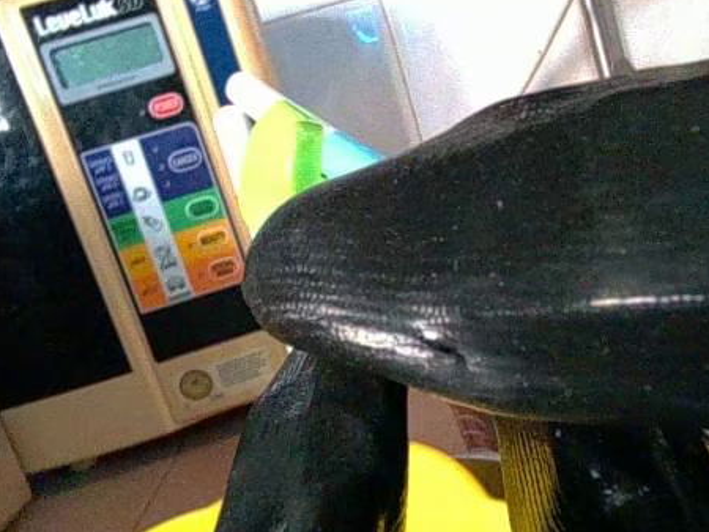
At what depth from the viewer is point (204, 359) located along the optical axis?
39.0 cm

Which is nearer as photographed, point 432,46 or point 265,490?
point 265,490

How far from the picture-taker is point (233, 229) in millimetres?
378

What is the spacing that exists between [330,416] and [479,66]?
0.508 meters

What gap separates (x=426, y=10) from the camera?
52.2 centimetres

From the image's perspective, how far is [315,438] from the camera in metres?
0.064

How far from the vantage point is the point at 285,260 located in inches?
2.55

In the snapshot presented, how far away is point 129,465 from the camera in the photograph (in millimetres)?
411

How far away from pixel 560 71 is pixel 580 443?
520 mm

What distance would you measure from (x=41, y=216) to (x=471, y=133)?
36.3 centimetres

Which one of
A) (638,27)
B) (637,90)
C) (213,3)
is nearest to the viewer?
(637,90)

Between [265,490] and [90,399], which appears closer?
[265,490]

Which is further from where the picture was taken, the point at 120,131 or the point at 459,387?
the point at 120,131

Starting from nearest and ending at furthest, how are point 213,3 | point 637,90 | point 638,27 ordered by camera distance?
point 637,90 < point 213,3 < point 638,27

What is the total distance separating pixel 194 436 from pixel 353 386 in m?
0.378

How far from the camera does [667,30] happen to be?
1.709 ft

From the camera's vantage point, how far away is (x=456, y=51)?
526mm

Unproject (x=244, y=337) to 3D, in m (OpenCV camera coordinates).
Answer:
(-0.064, 0.042, 0.389)

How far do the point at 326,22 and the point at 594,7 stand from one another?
22.1 cm

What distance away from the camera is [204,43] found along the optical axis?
0.365 metres

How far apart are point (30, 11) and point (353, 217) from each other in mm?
371

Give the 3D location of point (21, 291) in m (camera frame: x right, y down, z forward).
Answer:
(-0.189, 0.014, 0.380)

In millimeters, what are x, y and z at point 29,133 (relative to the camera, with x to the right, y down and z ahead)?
(-181, -75, 367)
